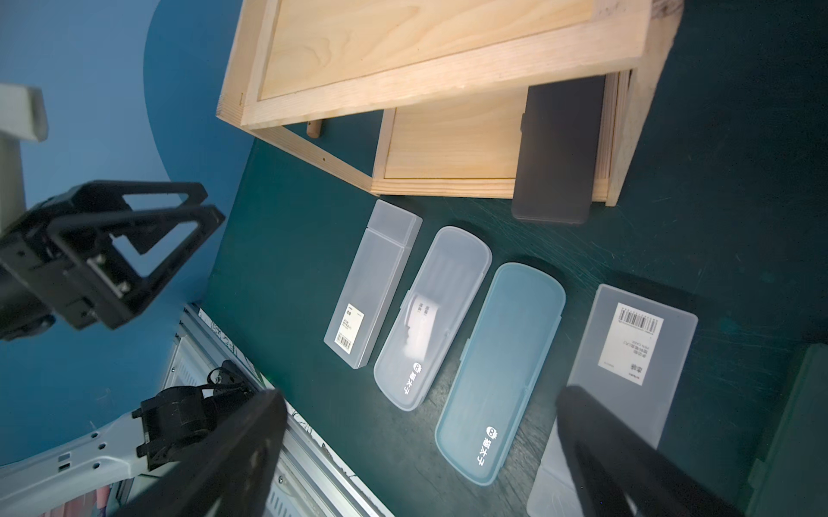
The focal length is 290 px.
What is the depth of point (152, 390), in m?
0.68
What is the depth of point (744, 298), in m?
0.24
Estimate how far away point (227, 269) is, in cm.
62.4
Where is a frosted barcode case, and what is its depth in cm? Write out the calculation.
Pixel: (389, 235)
Endpoints: (342, 358), (400, 208)
Span in pixels = √((400 − 342)² + (358 − 208)²) = 161 px
True span ≈ 21.3 cm
Depth = focal length × true span ÷ span in pixels = 290 × 21.3 ÷ 161 = 38.4 cm
